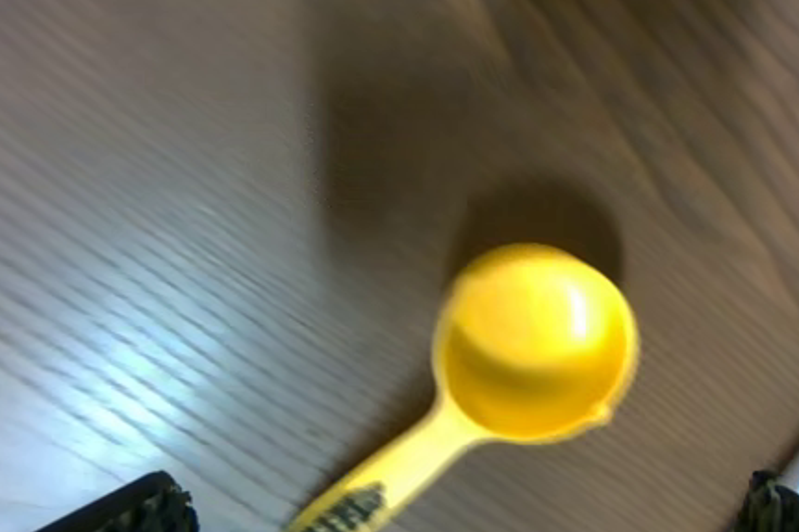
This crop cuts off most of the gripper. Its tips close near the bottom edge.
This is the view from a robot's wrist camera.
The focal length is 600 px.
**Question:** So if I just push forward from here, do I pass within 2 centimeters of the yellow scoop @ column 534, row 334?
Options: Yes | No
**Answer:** No

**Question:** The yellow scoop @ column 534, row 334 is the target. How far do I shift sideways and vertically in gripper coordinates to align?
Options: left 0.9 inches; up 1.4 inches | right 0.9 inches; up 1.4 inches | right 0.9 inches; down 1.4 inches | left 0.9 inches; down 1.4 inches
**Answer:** right 0.9 inches; down 1.4 inches

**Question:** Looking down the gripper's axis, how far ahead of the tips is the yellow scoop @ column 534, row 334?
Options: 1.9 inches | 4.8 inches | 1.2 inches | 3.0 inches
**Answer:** 4.8 inches

